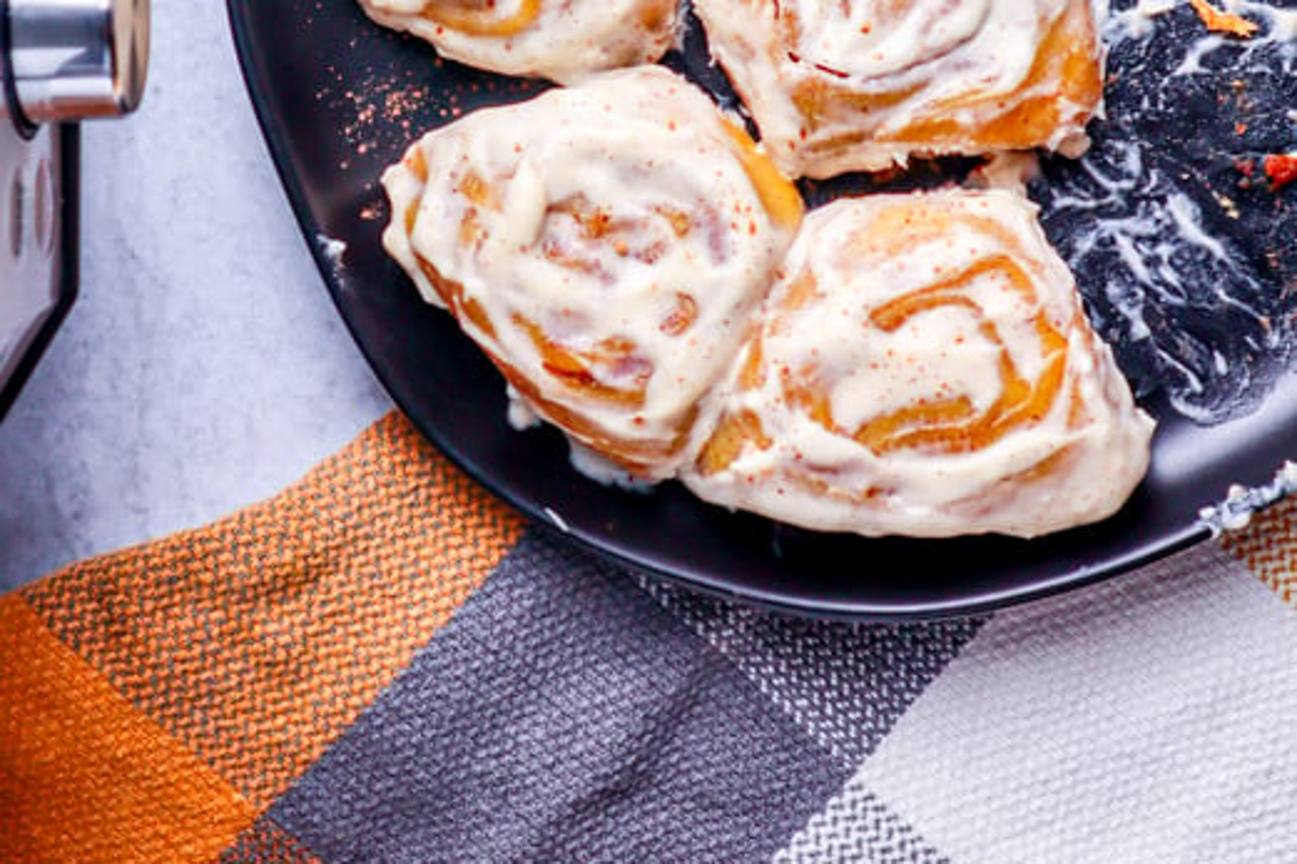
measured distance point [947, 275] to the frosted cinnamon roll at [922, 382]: 0.7 in
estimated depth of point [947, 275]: 21.6 in
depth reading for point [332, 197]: 22.5 in
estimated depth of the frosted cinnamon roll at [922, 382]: 21.5 in
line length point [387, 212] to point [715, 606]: 3.5 in
